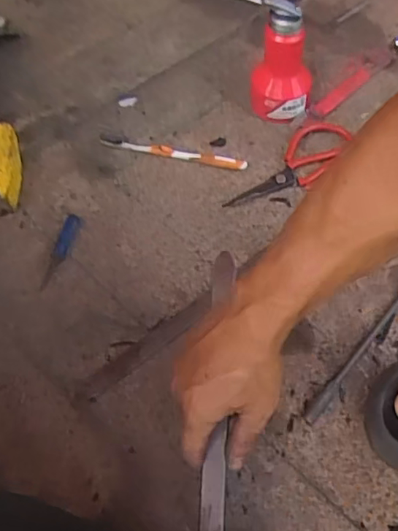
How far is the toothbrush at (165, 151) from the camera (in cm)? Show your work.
Edges: (100, 138), (247, 166)
True size parallel to the image plane ≈ 18.3 cm
Size in pixels = √((247 − 100)² + (166 − 138)²) = 150 px
Focal length ≈ 560 px
Distance = focal length × true size ÷ size in pixels = 560 × 18.3 ÷ 150 = 68.3 cm
